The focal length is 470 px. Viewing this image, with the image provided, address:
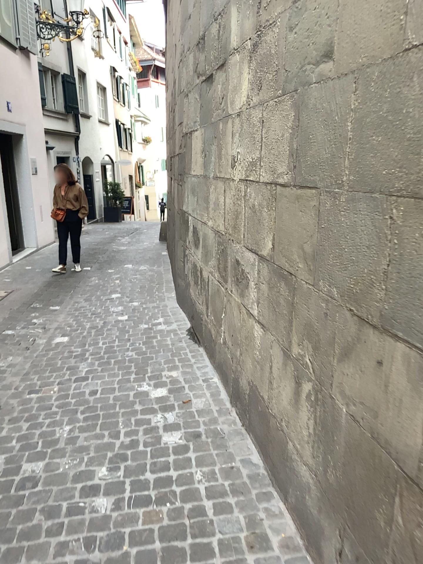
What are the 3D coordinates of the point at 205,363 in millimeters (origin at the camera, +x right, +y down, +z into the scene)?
(-43, 658, 3537)

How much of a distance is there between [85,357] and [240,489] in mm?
1978

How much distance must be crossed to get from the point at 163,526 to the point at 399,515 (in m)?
1.10

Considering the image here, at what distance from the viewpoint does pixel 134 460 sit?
2.40 metres

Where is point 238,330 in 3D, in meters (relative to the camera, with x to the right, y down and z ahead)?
(0.16, 0.32, 2.73)

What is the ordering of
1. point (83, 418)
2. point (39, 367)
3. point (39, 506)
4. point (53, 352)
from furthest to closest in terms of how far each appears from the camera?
1. point (53, 352)
2. point (39, 367)
3. point (83, 418)
4. point (39, 506)

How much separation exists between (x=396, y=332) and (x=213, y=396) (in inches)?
78.0

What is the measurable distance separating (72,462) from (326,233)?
5.71ft

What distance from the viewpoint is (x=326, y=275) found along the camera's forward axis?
161 cm

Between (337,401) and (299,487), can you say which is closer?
(337,401)

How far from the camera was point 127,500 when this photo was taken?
2.12 meters

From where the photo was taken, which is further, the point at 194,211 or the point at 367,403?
the point at 194,211

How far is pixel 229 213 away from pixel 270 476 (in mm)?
1485

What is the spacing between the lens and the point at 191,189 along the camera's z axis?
158 inches

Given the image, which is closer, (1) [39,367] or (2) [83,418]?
(2) [83,418]

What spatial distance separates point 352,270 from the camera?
143 cm

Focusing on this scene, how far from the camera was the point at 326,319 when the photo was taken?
1610 millimetres

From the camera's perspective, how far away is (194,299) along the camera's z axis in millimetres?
4102

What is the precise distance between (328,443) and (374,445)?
0.32 metres

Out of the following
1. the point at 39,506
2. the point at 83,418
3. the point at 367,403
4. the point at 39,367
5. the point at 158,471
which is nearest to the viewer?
the point at 367,403

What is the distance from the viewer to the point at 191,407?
9.51ft

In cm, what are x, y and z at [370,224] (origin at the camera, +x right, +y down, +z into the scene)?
(45, -14, 133)

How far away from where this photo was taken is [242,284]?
2.63m
